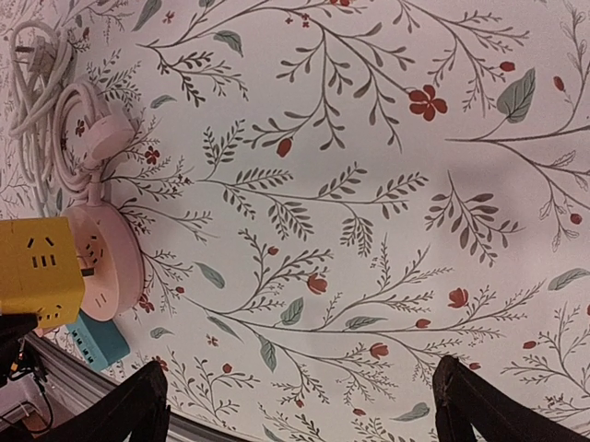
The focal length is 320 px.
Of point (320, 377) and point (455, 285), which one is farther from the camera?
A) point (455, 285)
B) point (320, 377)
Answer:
B) point (320, 377)
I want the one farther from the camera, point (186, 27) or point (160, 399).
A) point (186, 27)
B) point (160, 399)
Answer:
A) point (186, 27)
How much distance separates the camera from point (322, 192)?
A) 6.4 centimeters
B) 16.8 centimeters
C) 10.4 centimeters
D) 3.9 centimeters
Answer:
B) 16.8 centimeters
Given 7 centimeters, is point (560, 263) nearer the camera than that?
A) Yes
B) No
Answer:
B) No
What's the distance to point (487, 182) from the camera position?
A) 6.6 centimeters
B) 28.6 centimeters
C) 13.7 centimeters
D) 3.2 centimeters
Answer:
C) 13.7 centimeters
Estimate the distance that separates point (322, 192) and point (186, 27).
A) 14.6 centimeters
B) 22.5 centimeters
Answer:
A) 14.6 centimeters
